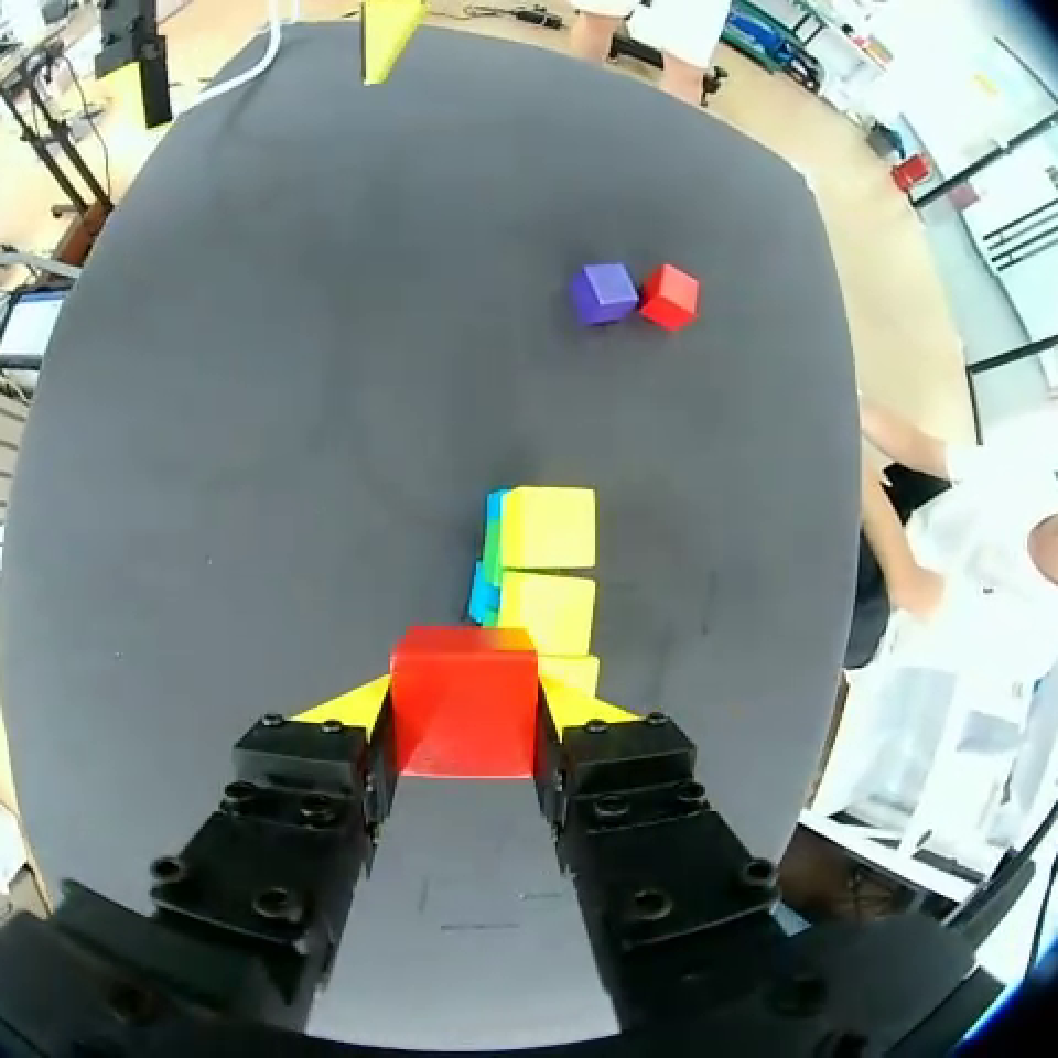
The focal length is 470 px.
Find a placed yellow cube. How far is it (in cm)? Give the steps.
Location: (543, 605)
Edges: (501, 608), (590, 619)
Apparent size = sqrt((590 - 501)**2 + (619 - 608)**2) = 90 px
True size ~ 3.5 cm
Distance from the camera = focal length * true size / apparent size = 470 * 3.5 / 90 = 18.3 cm
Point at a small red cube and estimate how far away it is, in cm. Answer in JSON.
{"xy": [671, 292], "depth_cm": 26.2}
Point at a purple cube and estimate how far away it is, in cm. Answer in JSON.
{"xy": [602, 287], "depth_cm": 25.2}
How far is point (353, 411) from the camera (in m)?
0.249
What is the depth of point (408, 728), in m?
0.089
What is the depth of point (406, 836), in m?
0.232
